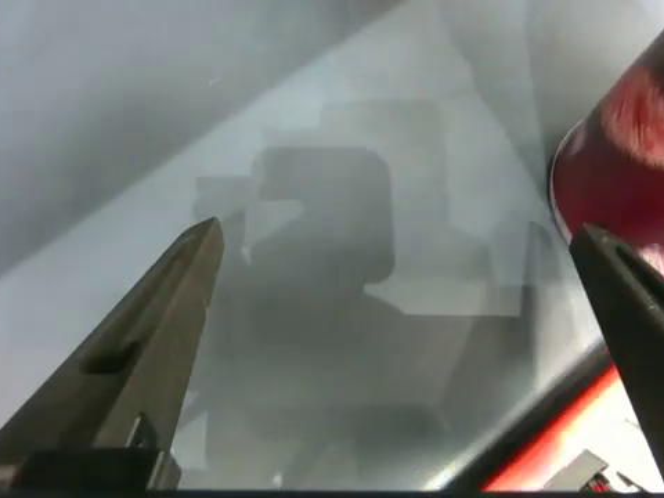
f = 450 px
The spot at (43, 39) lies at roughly 18 cm from the camera.
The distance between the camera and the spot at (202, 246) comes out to 11 cm.
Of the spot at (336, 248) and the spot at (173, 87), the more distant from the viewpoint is the spot at (173, 87).
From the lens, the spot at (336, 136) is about 16 cm away.
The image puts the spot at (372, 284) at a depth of 14 cm.
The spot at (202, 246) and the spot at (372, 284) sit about 6 cm from each other.
